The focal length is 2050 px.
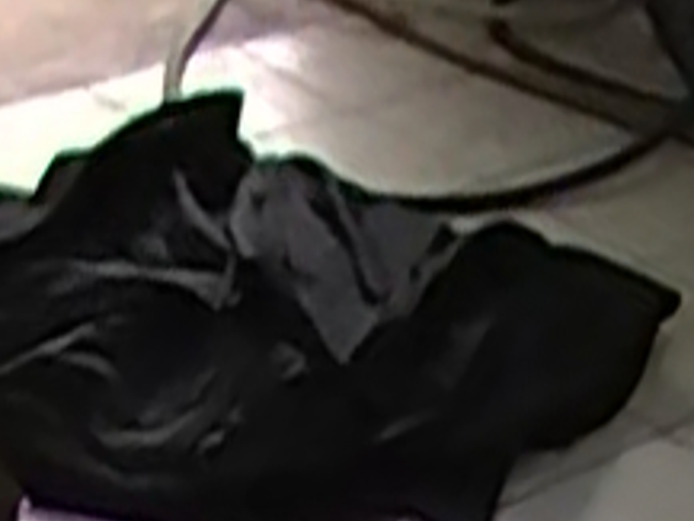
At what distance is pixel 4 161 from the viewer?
7.272 ft

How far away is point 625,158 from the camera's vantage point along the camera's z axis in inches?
86.97

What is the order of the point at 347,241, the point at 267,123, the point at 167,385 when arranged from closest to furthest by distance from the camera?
the point at 167,385
the point at 347,241
the point at 267,123

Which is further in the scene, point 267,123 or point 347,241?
point 267,123

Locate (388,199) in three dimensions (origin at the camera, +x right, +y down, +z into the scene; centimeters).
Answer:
(3.7, -5.5, 188.1)

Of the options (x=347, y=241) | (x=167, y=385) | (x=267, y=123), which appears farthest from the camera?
(x=267, y=123)

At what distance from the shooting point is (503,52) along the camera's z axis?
252.6 cm

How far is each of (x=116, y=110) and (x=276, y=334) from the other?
2.128 feet

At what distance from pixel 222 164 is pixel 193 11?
556 mm

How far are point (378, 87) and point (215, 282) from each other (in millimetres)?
591

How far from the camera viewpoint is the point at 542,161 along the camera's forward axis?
7.108 ft

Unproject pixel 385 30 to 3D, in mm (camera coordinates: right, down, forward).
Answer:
(43, -261, 2341)

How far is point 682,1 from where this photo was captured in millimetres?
2341

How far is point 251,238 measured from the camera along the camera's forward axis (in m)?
1.668

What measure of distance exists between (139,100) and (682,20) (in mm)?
600

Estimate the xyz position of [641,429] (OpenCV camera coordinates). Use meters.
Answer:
(0.246, 0.143, 1.743)

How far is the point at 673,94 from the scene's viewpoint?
88.93 inches

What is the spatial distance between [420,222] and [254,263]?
258mm

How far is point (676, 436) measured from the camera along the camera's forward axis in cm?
167.5

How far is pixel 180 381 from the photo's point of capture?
1.557 meters

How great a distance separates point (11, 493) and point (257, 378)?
37.9 cm

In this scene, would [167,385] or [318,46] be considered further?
[318,46]

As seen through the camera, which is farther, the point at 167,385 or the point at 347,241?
the point at 347,241
